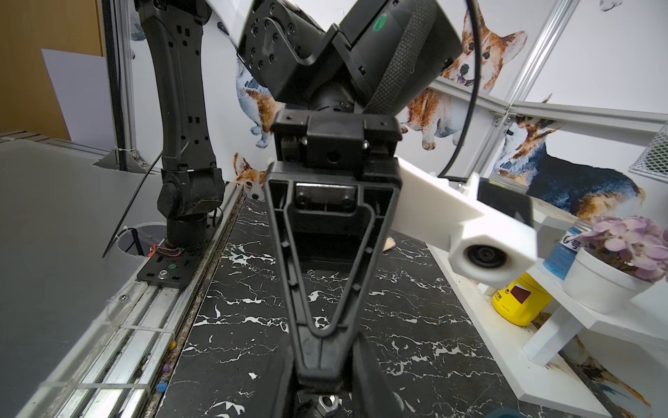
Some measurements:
- How far from the camera would you say the surface at column 144, row 221 is? Roughly is fine.
- 46 cm
- I'm trying to tell which is farther from the camera, the surface at column 442, row 146 or the surface at column 372, row 321.
- The surface at column 442, row 146
- how far apart the surface at column 575, row 398 and the surface at column 77, row 165
Roughly is fine.
- 108 cm
- What's the z-distance of the surface at column 99, row 166 from the camera? Roughly is fine.
- 59 cm
- How far is the surface at column 575, row 398 from where the picture was taken? Roughly is fine.
- 37 cm
- Looking at this photo, would you say the surface at column 77, row 165 is nearer to the camera than the surface at column 477, row 337? (yes/no)
- No
